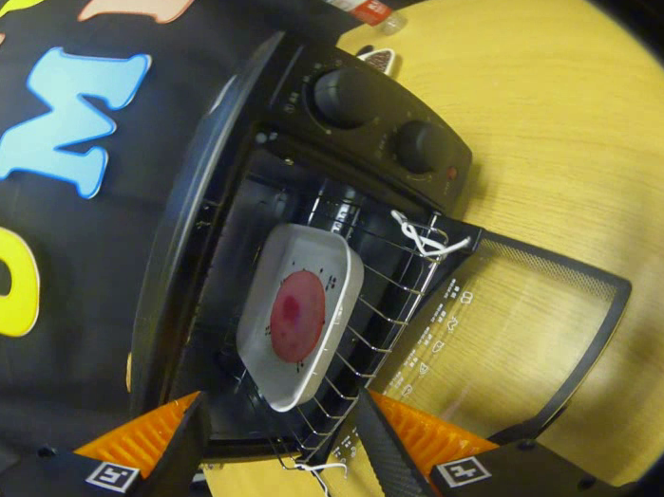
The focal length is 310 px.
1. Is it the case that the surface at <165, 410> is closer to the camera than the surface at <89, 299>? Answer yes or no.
Yes.
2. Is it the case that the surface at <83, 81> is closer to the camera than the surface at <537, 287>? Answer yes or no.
No.
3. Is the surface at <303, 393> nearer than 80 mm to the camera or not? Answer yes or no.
No.
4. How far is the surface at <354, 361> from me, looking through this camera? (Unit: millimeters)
197 mm.
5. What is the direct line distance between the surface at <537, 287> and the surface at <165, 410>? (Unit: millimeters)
221 mm.
